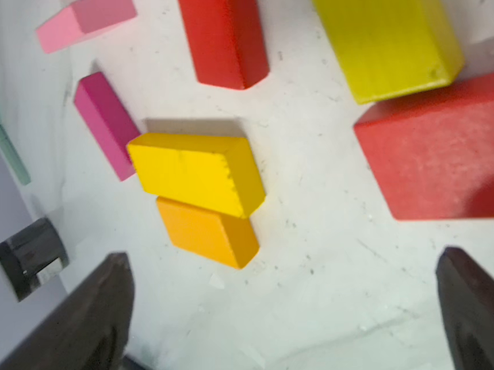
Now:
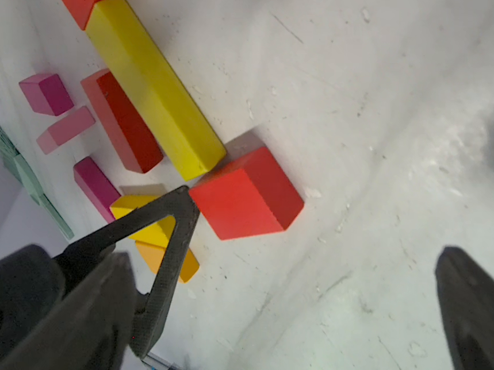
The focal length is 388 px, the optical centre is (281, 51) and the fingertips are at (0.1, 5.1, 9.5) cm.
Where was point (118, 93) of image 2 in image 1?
out of view
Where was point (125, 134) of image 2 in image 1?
[228, 17]
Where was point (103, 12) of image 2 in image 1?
out of view
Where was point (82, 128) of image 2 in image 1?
[110, 24]
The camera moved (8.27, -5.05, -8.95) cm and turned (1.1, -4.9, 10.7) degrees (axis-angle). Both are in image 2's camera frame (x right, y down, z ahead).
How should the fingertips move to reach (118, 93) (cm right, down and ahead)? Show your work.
In image 1: out of view, so can't triangulate
Depth by eye ≈ 22.3 cm
Right of the camera = (x − centre x) × depth / focal length = (118 − 281) × 22.3 / 388 = -9.4 cm
Down from the camera = (y − centre y) × depth / focal length = (93 − 51) × 22.3 / 388 = 2.4 cm
From the fingertips = (right, down, depth) − fingertips = (-9.4, 2.4, 22.3) − (0.1, 5.1, 9.5) = (-9.5, -2.7, 12.8) cm
If I closed now, would that point be between the fingertips? no
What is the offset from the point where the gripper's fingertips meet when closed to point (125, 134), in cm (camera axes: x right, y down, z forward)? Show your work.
In image 1: (228, 17)
Lens distortion: small
With the camera's turn undone = (228, 17) rotated by (-1.1, 4.9, -10.7) degrees = (257, 32)
Shift in x = 257 − 125 = 132 px
Pixels from centre = 257 − 281 = -24 px
Depth = (focal length × move right − pixels from centre × move ahead) / shift = (388 × 8.27 − (-24) × (-8.95)) / 132 = (3208.76 − 214.8) / 132 = 2993.96 / 132 = 22.7 cm
Right of the camera ≈ -9.1 cm
Down from the camera ≈ 4.5 cm
From the fingertips = (right, down, depth) − fingertips = (-9.1, 4.5, 22.7) − (0.1, 5.1, 9.5) = (-9.2, -0.6, 13.2) cm
If I closed now, would that point be between the fingertips? no
